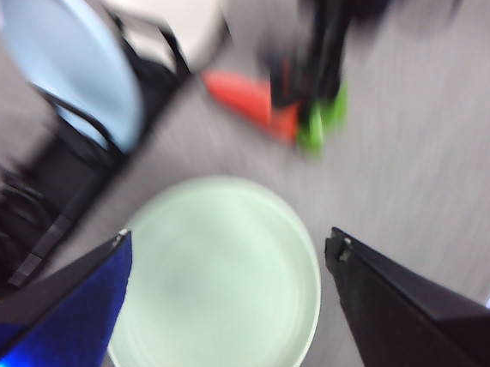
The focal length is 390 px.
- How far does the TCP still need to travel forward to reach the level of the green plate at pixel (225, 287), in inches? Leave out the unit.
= 7.2
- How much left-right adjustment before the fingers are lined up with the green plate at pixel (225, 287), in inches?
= 0.2 left
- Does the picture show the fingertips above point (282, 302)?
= yes
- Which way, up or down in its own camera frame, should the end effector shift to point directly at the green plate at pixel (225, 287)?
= down
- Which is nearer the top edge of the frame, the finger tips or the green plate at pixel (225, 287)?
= the finger tips
